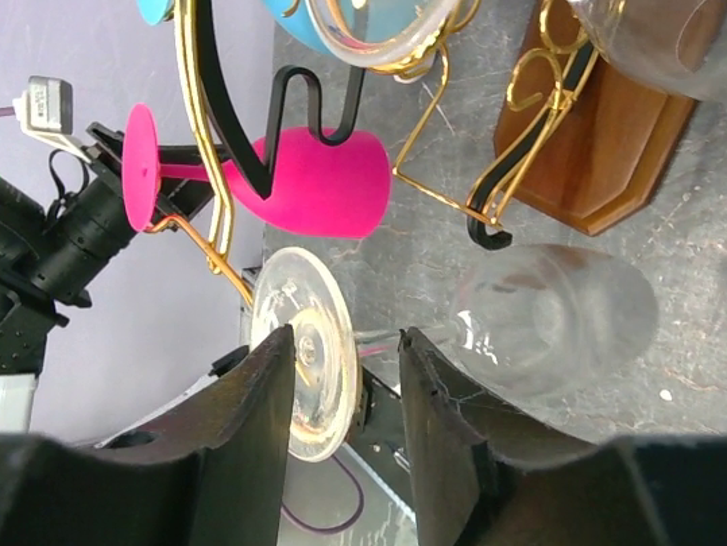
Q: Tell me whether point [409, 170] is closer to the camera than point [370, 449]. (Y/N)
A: Y
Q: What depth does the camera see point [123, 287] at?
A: 83.1 centimeters
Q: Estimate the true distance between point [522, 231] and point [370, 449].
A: 35.1 centimeters
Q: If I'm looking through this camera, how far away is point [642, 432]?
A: 36.6 centimeters
